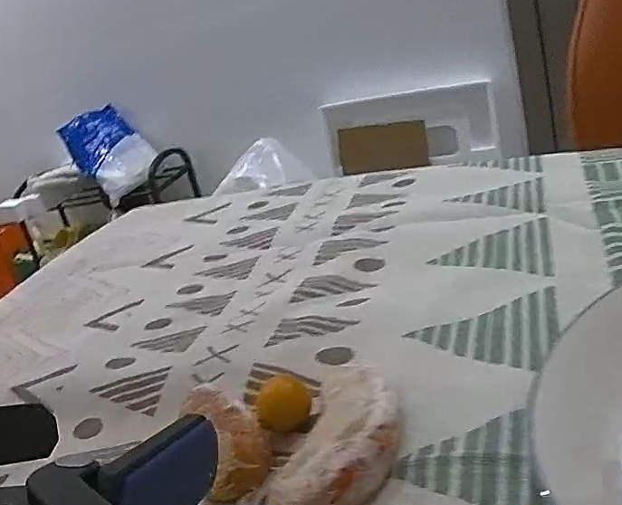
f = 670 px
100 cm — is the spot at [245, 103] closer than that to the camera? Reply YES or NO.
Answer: NO
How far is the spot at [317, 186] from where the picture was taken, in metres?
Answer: 0.581 m
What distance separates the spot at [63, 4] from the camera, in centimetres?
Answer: 197.6 cm
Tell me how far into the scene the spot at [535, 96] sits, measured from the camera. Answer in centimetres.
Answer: 161.9 cm
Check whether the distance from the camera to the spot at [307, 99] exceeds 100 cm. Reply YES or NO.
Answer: YES
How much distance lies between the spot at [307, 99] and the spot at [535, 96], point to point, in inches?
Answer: 24.4 in
